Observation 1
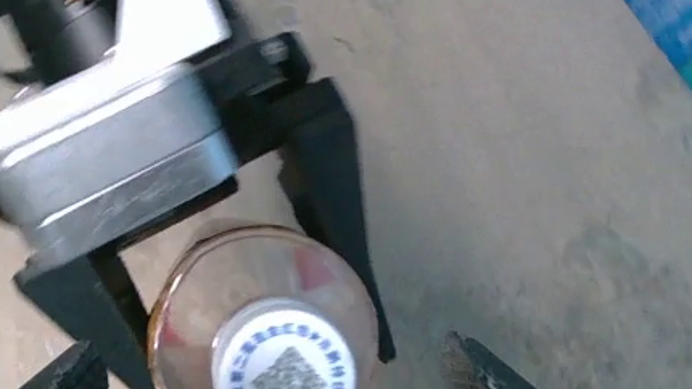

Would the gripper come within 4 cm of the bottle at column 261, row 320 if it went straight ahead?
Yes
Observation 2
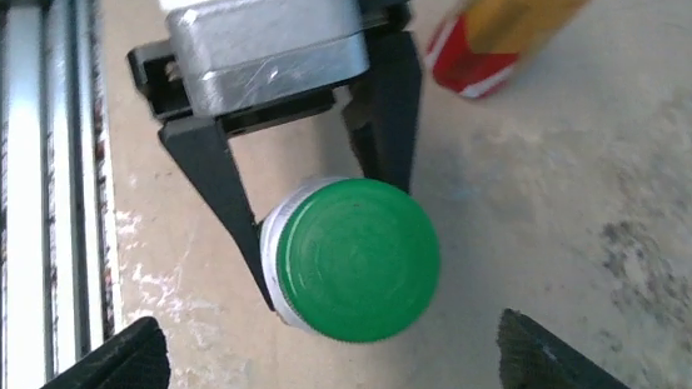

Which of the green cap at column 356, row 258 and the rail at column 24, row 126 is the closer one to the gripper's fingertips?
green cap
